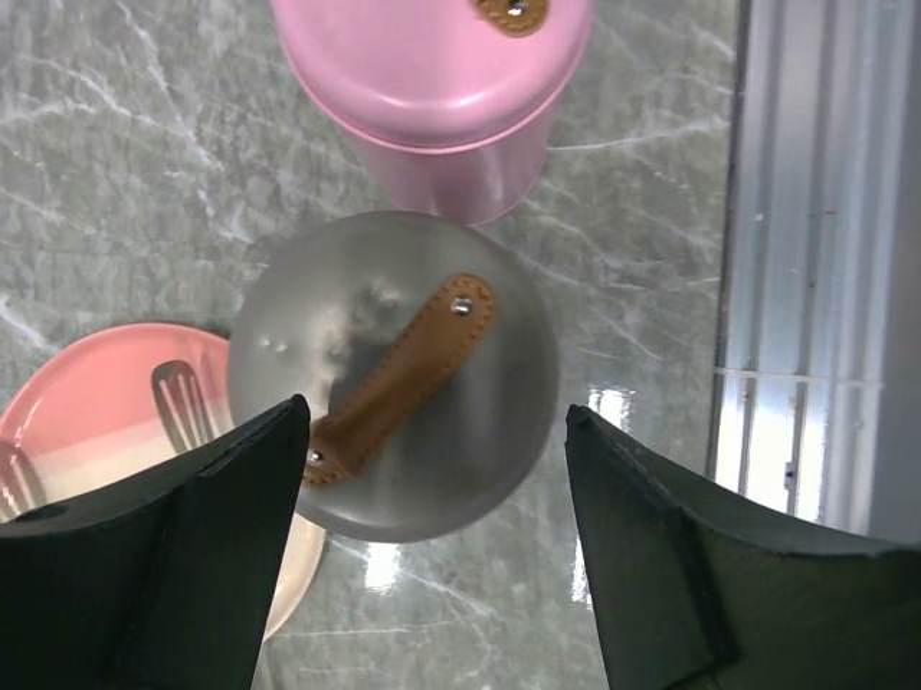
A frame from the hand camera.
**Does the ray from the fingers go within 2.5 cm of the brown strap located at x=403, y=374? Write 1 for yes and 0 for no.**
1

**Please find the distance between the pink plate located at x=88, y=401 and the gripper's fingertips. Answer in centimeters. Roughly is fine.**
29 cm

